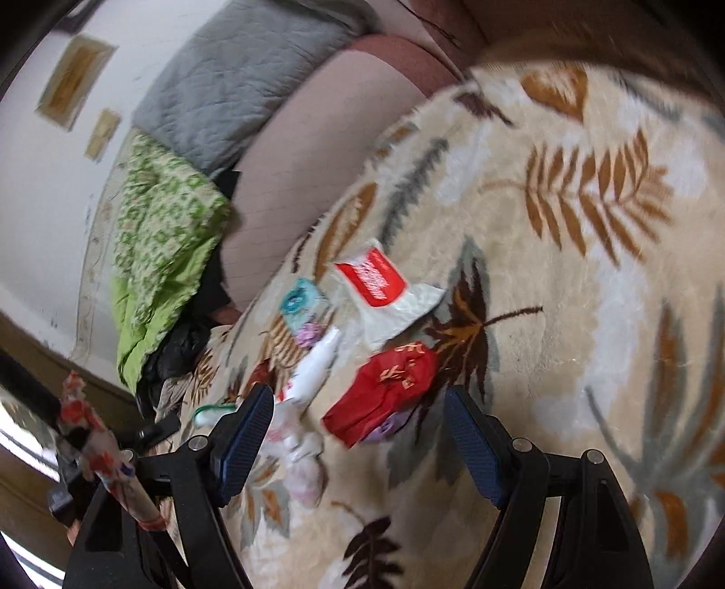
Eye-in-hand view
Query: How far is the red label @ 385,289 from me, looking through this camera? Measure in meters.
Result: 0.217 meters
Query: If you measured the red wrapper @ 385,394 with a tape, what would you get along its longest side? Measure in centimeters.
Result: 8.2 centimeters
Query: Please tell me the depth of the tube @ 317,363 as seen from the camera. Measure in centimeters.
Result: 25.6 centimeters
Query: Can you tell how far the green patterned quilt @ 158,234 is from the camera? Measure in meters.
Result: 0.487 meters
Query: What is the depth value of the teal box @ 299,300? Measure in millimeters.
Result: 337 millimeters
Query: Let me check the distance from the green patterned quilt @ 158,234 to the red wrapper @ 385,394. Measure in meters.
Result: 0.603 meters
